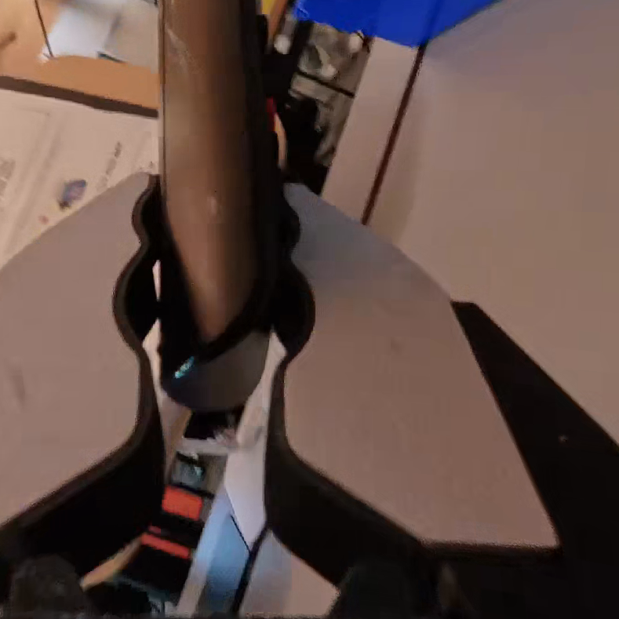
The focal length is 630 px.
Depth comparison between the point at x=515, y=278 and the black remote control seen at x=199, y=56: which is farther? Answer in a sentence.
Answer: For the point at x=515, y=278 versus the black remote control seen at x=199, y=56, the deeper object is the point at x=515, y=278.
Say whether the point at x=138, y=604 sits closer to the lens than the point at x=336, y=278 does. Reply YES or NO.
Answer: NO
I want to know how far the point at x=355, y=271 is from the camera. Answer in a sentence.
Answer: In this image, the depth of the point at x=355, y=271 is roughly 100 millimeters.
How far away from the viewer does the point at x=192, y=544 sit? Answer in a sentence.
Answer: The range from the camera to the point at x=192, y=544 is 671 millimeters.
Compute the norm of the vector from the black remote control seen at x=199, y=56 to the point at x=138, y=604. Answer in a sentence.
Answer: Measured in 3D, the distance from the black remote control seen at x=199, y=56 to the point at x=138, y=604 is 671 millimeters.
